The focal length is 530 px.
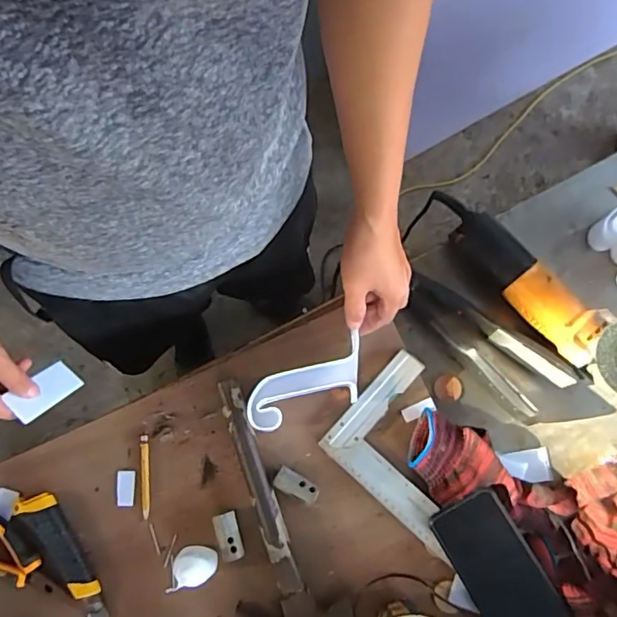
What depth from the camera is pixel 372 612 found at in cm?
56.2

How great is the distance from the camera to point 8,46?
0.24 m

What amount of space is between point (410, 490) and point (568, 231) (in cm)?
39.2

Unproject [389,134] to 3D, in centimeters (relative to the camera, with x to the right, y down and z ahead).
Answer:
(6.9, -14.9, 47.1)

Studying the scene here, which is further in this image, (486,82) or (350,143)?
(486,82)

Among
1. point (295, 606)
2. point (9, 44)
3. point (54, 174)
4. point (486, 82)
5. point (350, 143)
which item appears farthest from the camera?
point (486, 82)

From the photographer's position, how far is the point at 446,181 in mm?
1528

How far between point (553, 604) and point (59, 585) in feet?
1.76

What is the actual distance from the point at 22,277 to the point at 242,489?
0.32 meters

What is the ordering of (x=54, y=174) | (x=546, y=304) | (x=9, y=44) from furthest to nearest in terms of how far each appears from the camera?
(x=546, y=304), (x=54, y=174), (x=9, y=44)

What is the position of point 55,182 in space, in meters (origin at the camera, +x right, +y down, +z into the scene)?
(-0.148, -0.073, 0.309)

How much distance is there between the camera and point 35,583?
0.56 meters

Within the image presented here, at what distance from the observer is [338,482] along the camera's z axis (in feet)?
1.98

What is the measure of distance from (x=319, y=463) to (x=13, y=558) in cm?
35.2

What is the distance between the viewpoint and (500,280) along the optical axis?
0.64m

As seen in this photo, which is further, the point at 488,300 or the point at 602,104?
the point at 602,104

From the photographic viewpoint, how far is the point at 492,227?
64.1cm

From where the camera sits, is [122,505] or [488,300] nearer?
[122,505]

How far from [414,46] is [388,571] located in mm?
521

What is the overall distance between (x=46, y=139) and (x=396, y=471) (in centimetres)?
48.4

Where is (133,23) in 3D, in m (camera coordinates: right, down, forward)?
(-0.086, -0.138, 0.264)

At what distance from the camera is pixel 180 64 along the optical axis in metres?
0.29

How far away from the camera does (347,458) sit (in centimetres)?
60.1
